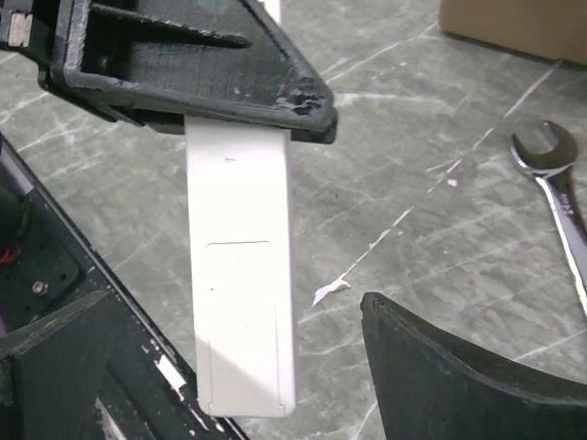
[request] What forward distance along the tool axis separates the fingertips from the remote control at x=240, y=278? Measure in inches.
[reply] 0.3 in
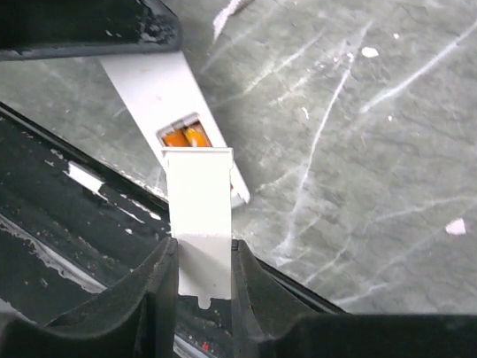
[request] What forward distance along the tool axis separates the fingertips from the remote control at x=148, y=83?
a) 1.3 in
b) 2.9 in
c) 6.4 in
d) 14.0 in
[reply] b) 2.9 in
